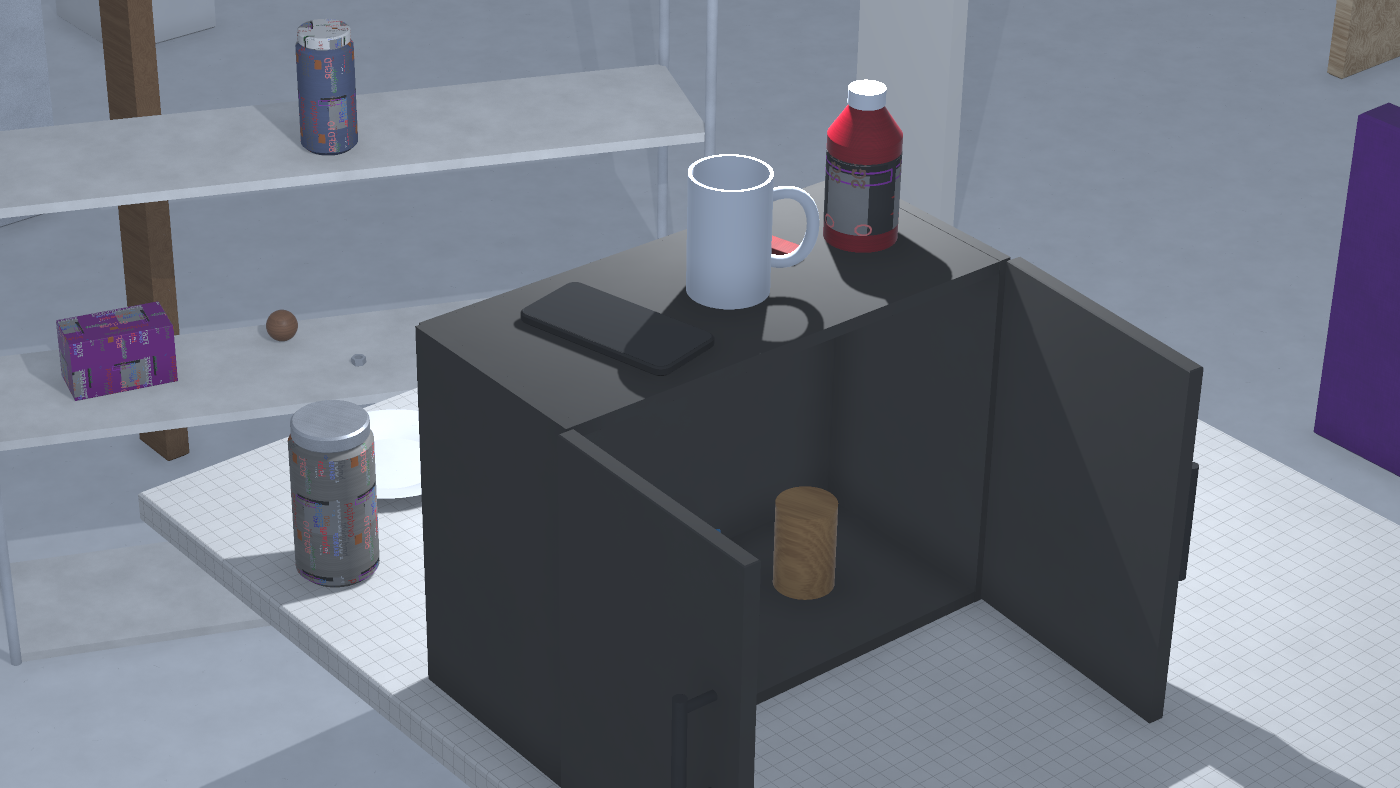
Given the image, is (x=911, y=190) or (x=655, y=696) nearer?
(x=655, y=696)

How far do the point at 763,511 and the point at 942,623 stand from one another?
0.201 m

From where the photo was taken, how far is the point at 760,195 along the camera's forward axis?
2211mm

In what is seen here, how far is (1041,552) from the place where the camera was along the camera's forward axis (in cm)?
239.9

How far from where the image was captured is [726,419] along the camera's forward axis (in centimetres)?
248.5

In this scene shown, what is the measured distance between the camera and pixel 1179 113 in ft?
16.624

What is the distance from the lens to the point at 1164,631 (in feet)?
7.543

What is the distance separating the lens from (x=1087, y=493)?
2.325 m

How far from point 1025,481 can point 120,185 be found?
138.3 cm

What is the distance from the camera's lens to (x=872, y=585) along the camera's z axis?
249.0 cm

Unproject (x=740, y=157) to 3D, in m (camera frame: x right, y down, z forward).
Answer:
(0.031, -0.182, 2.253)

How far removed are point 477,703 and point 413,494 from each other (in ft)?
1.052

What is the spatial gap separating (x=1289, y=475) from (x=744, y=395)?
0.541 meters

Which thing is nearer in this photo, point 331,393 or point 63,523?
point 331,393

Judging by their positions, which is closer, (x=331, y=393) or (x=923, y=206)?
(x=331, y=393)

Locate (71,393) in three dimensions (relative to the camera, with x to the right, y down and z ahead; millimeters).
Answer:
(-761, -1, 3550)

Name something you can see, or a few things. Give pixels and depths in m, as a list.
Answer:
- cylinder [805, 542]: 2.441 m
- bottle [863, 173]: 2.300 m

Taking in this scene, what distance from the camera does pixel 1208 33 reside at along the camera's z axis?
537.3cm
